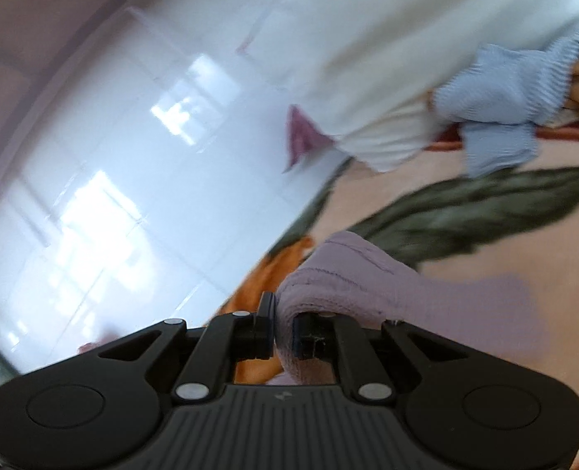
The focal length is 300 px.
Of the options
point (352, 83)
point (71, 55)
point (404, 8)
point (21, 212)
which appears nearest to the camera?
point (404, 8)

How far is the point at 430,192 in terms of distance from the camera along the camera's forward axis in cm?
40.6

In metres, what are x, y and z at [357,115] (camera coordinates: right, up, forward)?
(0.120, 0.210, 0.510)

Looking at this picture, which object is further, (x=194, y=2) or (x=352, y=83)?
(x=194, y=2)

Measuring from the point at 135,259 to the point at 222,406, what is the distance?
90.9 centimetres

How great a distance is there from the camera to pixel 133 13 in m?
0.706

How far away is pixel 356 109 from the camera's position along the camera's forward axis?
505mm

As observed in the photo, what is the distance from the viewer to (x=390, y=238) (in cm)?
40.4

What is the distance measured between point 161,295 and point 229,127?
54.0 cm

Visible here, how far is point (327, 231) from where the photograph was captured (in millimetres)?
625

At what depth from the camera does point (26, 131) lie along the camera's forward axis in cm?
68.6

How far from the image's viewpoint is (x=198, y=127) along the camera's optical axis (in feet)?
2.707

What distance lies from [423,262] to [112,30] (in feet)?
3.432

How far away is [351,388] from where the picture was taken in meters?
0.058

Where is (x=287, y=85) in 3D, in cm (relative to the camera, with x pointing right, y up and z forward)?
(-0.3, 27.9, 53.5)

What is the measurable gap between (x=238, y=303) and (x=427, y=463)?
697mm

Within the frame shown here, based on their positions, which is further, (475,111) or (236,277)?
(236,277)

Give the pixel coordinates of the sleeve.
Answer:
(351, 278)
